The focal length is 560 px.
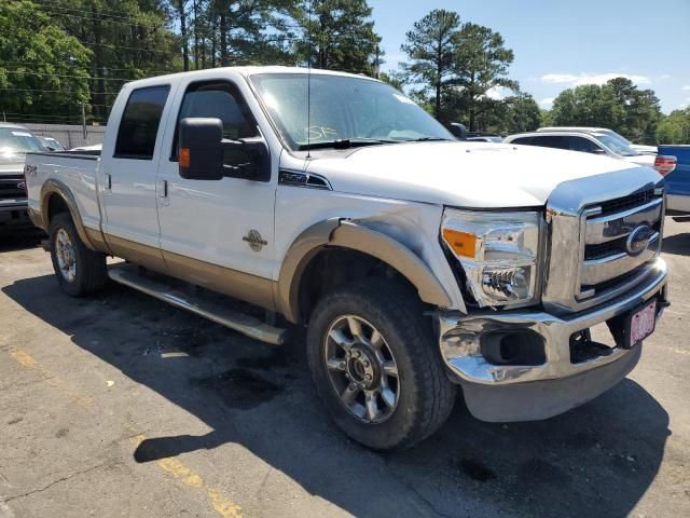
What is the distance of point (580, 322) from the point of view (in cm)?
256

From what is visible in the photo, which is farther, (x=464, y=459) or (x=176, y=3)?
(x=176, y=3)

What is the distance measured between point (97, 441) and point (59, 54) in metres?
47.1

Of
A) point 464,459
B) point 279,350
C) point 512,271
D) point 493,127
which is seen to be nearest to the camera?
point 512,271

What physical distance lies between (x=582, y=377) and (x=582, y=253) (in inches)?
26.0

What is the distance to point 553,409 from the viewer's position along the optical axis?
271cm

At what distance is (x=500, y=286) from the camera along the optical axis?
2496mm

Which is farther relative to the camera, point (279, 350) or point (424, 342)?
point (279, 350)

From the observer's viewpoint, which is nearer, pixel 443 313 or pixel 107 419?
pixel 443 313

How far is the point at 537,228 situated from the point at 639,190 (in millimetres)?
846

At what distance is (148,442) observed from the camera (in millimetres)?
3168

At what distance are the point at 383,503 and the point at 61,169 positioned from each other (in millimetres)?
4642

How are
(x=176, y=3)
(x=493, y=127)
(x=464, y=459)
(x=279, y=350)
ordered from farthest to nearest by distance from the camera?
(x=493, y=127) > (x=176, y=3) > (x=279, y=350) > (x=464, y=459)

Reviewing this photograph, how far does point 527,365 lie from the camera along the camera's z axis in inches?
101

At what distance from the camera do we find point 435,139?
398cm

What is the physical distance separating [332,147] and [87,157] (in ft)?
9.77

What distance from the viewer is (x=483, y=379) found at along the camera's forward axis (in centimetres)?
253

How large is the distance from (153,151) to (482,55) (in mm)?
66390

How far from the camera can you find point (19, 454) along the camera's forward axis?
10.1 feet

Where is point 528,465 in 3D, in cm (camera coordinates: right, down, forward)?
(97, 109, 297)

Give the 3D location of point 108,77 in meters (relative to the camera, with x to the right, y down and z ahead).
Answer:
(-21.30, -16.35, 50.59)

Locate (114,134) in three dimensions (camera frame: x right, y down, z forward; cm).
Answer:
(-200, -108, 489)

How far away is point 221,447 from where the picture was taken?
3.13 m
